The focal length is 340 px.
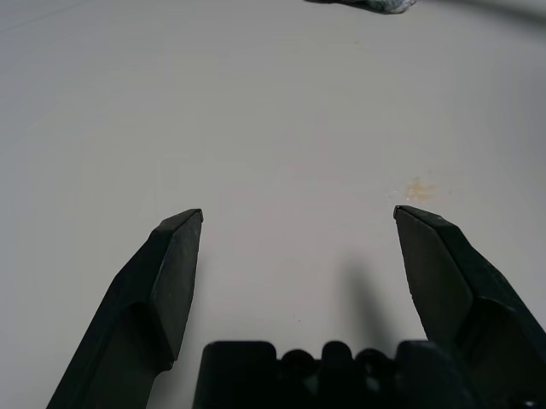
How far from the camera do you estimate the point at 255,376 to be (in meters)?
0.06

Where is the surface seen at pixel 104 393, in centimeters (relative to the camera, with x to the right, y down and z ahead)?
(-3.3, 3.7, 6.6)

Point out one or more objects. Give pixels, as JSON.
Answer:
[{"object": "water", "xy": [418, 188]}]

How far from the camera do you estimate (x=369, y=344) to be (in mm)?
146

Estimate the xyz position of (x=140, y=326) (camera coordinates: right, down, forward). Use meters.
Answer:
(-0.032, 0.029, 0.081)

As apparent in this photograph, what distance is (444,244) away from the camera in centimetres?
9.4

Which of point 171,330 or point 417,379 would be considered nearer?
point 417,379

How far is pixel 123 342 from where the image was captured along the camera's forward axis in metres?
0.07

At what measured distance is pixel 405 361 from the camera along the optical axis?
2.41 inches

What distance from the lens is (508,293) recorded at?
78 millimetres

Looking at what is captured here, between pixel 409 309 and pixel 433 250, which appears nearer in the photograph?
pixel 433 250

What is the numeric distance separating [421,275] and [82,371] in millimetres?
94

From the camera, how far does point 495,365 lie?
2.99 inches

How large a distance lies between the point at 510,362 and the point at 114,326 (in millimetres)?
85

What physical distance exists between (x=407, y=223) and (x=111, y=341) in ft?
0.32

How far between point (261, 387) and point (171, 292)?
4.2cm

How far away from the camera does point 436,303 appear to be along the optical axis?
96 mm

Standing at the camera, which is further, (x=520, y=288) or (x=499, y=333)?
(x=520, y=288)
